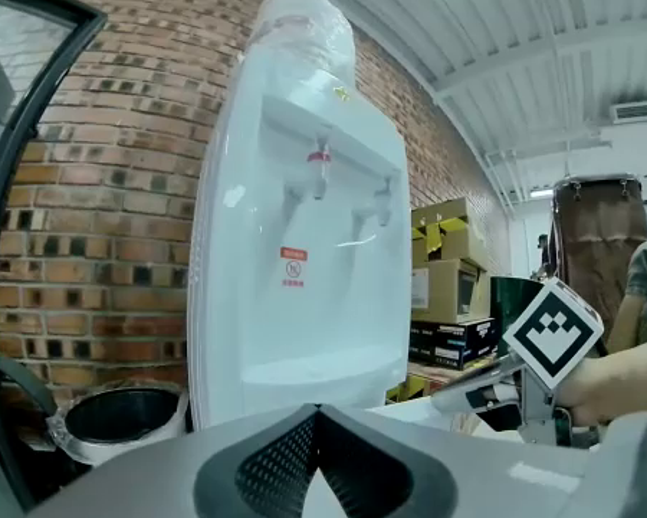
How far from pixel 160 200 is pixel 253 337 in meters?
0.493

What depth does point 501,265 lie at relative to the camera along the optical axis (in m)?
2.837

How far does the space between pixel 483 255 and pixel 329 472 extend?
1.022 m

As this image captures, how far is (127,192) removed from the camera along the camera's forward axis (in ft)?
1.376

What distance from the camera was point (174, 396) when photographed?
0.346 m

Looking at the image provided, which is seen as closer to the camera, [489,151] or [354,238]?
[354,238]

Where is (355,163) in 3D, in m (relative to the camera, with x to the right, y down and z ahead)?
(0.048, -0.142, 0.315)

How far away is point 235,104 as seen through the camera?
0.627 feet

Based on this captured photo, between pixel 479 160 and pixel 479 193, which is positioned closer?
pixel 479 193

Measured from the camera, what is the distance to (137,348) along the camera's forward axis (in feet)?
1.256

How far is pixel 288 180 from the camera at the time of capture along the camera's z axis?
0.249m

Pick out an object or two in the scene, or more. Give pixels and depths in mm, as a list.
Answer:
- dispenser [302, 220]: 256 mm

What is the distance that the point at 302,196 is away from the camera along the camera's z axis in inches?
10.25

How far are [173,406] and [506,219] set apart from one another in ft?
16.913

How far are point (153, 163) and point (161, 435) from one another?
24.04 inches

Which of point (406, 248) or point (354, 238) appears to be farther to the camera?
point (406, 248)

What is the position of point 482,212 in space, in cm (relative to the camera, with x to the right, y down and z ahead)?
(186.7, -61.1, 228.3)

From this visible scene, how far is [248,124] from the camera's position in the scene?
0.196 meters
